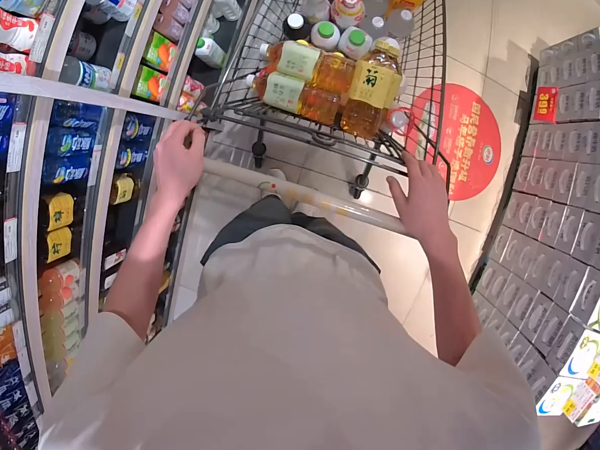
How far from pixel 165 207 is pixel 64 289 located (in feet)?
1.63

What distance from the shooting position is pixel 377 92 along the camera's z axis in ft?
1.92

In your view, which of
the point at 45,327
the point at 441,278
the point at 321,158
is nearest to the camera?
the point at 441,278

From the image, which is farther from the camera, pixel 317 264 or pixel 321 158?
pixel 321 158

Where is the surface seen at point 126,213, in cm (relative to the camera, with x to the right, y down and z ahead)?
(-61.0, -3.8, 98.7)

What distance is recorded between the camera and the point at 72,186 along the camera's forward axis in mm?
655

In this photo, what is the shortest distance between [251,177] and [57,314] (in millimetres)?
659

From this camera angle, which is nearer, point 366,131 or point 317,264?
point 317,264

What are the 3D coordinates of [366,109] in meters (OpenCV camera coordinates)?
(0.146, -0.241, 0.628)

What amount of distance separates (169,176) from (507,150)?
1559 mm

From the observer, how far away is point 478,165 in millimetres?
1350

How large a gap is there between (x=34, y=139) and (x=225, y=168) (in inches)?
14.35

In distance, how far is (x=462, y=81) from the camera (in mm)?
1266

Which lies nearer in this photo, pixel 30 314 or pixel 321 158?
pixel 30 314

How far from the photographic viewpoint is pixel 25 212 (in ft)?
1.38

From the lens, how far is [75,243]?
0.66 meters

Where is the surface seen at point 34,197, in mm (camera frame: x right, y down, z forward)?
(-493, -50, 432)

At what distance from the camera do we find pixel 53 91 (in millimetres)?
360

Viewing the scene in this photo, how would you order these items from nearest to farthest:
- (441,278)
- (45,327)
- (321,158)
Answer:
(441,278) → (45,327) → (321,158)

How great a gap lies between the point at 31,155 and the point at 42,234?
0.26m

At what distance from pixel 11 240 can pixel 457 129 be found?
1675mm

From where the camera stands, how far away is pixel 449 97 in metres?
1.30

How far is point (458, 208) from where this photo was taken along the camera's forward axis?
1406mm
